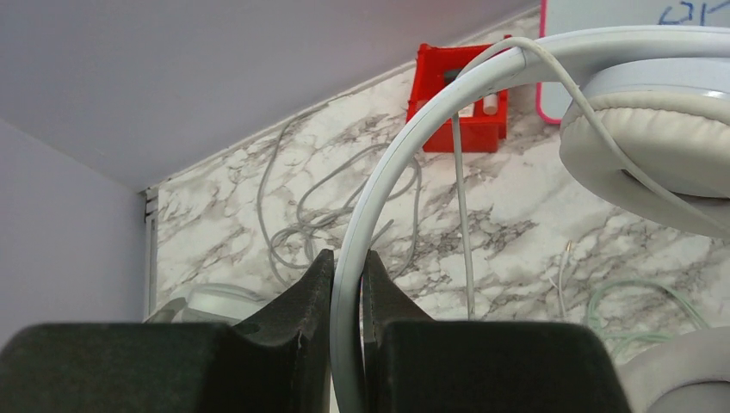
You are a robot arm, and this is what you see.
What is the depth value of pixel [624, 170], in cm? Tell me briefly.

The camera is separated from pixel [624, 170] by 12.8 centimetres.

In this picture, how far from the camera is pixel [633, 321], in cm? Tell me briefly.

The distance between the lens and pixel [633, 321] is 37.3 centimetres.

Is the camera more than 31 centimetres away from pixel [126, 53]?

yes

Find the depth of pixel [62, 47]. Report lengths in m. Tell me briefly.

The estimated depth of pixel [62, 47] from the camera is 0.468 metres.

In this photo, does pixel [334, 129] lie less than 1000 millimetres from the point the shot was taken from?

yes

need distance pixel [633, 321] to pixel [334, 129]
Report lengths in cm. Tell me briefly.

distance from pixel [633, 321] to pixel [334, 129] is roughly 46.9 centimetres

